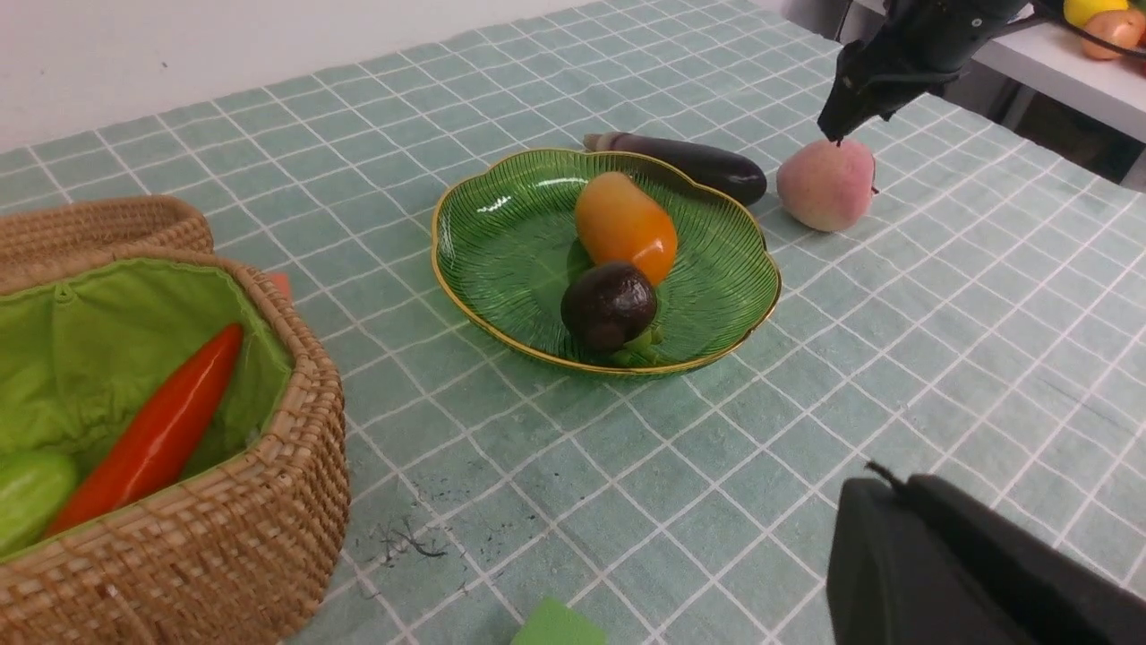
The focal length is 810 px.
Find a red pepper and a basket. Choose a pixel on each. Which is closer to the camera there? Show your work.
Red pepper: at (149, 455), depth ≈ 35.3 cm
Basket: at (200, 567), depth ≈ 29.4 cm
Comparison: 29.4 < 35.3
Closer: basket
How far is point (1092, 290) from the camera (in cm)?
65.7
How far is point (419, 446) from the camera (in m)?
0.452
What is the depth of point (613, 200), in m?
0.562
